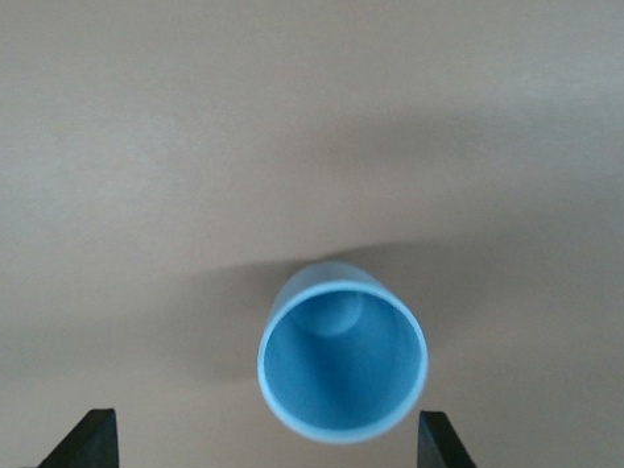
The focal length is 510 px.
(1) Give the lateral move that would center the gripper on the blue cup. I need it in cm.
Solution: right by 4 centimetres
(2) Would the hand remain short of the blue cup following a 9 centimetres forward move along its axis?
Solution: yes
